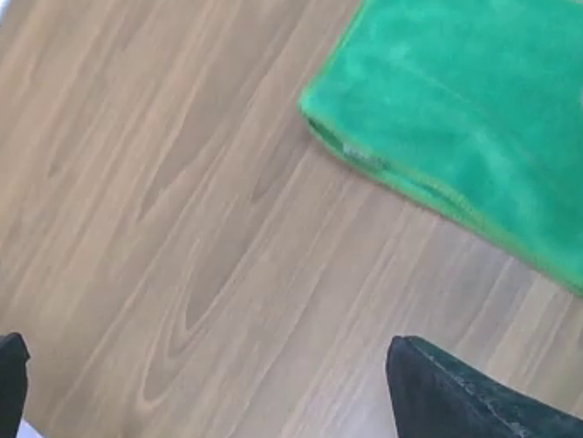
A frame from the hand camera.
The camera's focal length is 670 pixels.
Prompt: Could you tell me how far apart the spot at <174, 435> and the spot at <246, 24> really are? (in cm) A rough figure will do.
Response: approx. 29 centimetres

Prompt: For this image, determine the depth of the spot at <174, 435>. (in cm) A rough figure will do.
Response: approx. 42 centimetres

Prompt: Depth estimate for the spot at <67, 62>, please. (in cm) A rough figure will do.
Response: approx. 54 centimetres

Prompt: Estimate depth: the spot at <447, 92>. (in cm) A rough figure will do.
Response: approx. 42 centimetres

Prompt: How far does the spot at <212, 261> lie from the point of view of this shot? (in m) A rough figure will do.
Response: approx. 0.45 metres

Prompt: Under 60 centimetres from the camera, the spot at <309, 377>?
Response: yes

